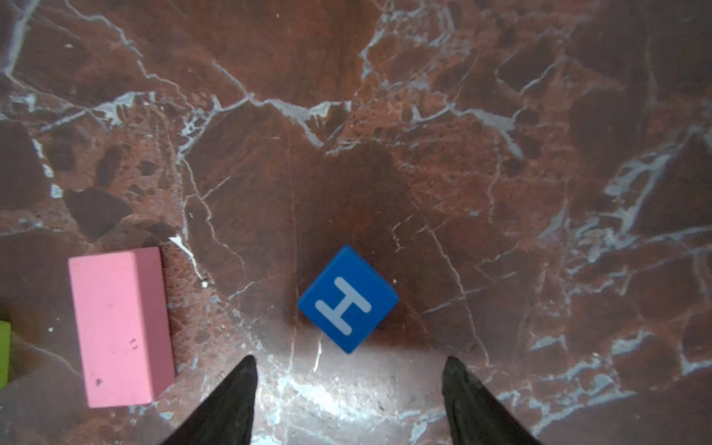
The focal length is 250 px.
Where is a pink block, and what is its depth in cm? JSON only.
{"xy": [117, 282], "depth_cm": 10.4}
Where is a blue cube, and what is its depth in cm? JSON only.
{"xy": [349, 299], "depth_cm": 10.1}
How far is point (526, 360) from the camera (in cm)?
11.4
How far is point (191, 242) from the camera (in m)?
0.117
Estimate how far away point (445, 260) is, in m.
0.113
